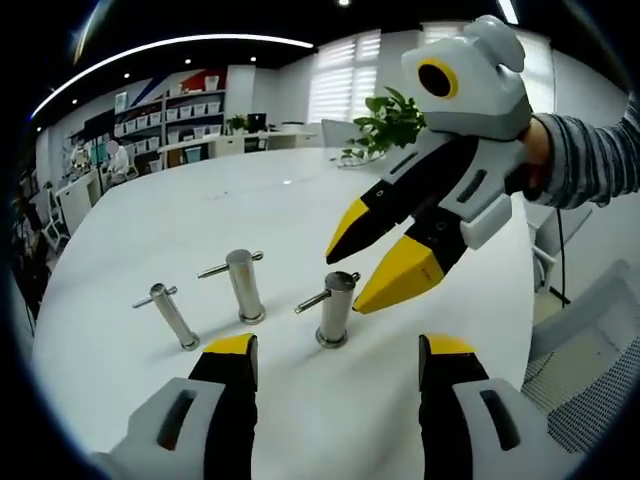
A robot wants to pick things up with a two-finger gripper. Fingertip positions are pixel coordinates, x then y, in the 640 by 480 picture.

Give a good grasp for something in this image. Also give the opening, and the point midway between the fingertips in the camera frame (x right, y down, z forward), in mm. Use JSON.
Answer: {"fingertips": [[193, 316], [275, 266]], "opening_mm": 85, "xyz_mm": [-76, 35, 153]}

